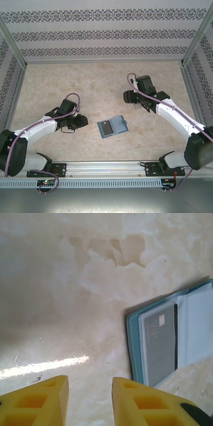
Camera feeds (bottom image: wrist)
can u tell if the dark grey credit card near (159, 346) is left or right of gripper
Right

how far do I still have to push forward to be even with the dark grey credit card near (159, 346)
85mm

